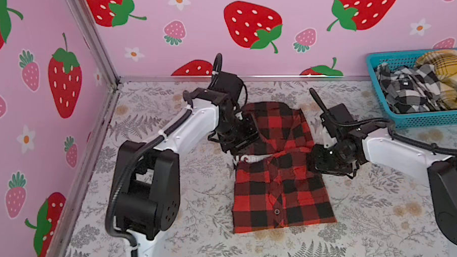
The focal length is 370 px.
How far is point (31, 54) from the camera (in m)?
0.852
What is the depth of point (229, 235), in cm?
89.8
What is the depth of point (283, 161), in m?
0.979
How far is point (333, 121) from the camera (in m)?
0.798
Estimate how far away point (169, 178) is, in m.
0.541
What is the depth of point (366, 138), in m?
0.708
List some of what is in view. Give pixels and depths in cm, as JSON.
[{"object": "teal plastic basket", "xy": [420, 87], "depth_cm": 108.2}, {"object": "black white plaid shirt", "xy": [416, 89], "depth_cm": 107.5}]
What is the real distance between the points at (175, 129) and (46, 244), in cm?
56.6
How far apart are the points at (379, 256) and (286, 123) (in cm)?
42.9
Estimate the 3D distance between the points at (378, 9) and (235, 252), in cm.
76.8
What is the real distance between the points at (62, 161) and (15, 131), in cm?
18.9
